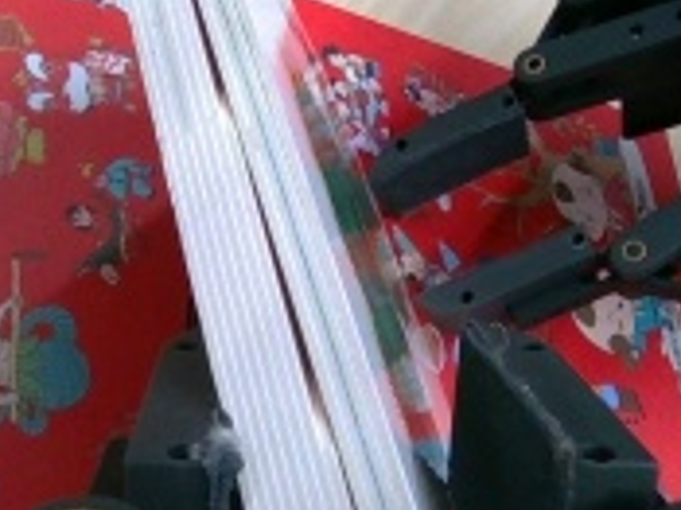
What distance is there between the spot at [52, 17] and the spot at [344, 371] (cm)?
15 cm or so.
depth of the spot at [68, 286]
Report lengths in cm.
18 cm, roughly.
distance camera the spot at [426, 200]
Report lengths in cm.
The camera is 23 cm from the spot at [426, 200].
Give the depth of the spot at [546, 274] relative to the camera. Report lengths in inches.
Maybe 8 in.
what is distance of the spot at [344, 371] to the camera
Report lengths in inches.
Around 4 in.
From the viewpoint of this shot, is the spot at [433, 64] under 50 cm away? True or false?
true
